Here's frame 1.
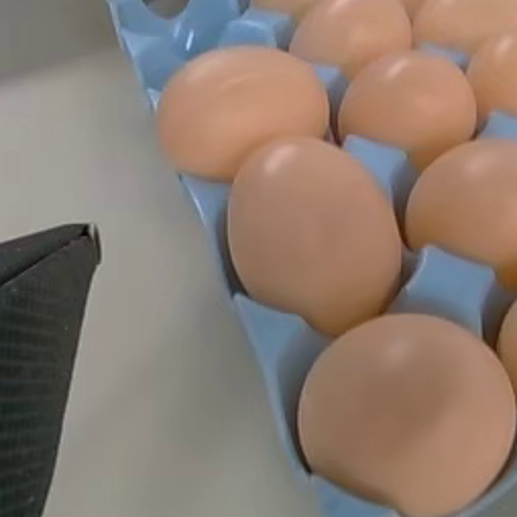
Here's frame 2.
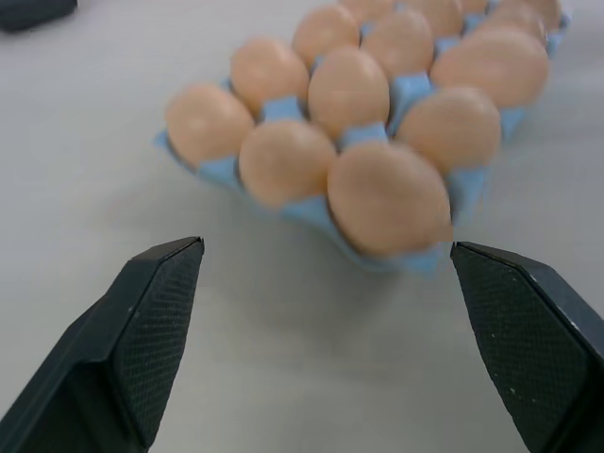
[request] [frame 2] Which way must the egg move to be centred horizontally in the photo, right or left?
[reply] right
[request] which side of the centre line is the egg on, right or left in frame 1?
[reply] right
